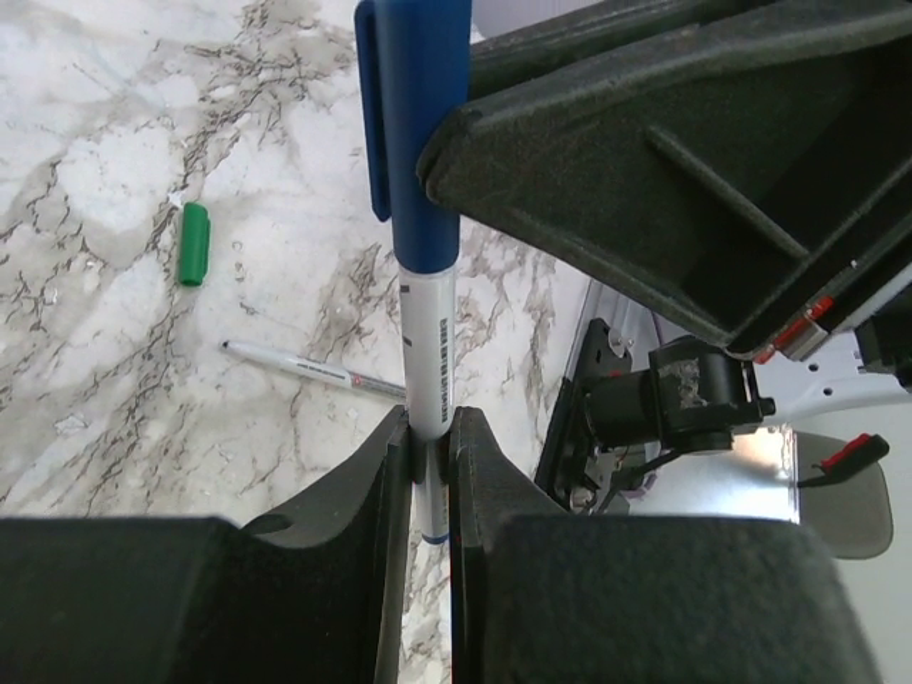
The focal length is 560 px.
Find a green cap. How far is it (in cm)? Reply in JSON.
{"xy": [193, 242], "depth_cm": 27.7}
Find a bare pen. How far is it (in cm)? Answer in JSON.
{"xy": [315, 371], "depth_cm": 31.1}
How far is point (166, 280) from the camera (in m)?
0.272
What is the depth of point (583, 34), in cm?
8.6
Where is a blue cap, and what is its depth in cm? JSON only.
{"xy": [416, 128], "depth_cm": 7.4}
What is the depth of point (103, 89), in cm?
27.2
